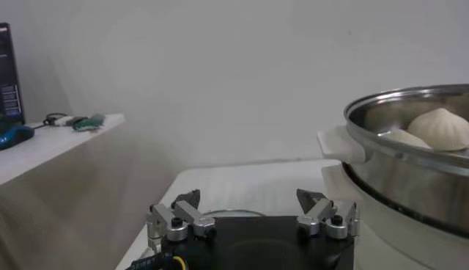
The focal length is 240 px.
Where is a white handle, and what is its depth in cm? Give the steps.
Location: (341, 148)
Opposite edges: (319, 144), (360, 144)
Apparent span = 360 - 319 = 41 px
Physical span ≈ 4.7 cm
Depth = focal length · physical span / apparent span = 240 · 4.7 / 41 = 27.5 cm
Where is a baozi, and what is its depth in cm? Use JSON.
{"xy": [438, 127], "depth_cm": 34.0}
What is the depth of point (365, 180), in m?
0.28
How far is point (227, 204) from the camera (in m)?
0.55
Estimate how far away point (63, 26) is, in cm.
63.2
